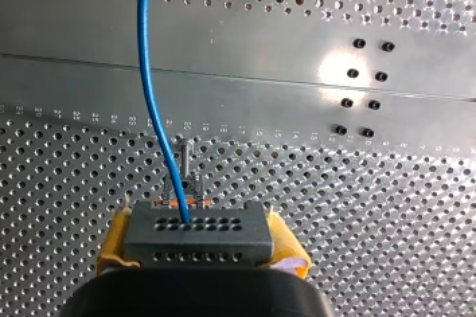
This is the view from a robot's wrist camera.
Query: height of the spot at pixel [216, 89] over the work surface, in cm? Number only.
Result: 0.0
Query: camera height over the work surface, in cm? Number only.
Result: 43.2
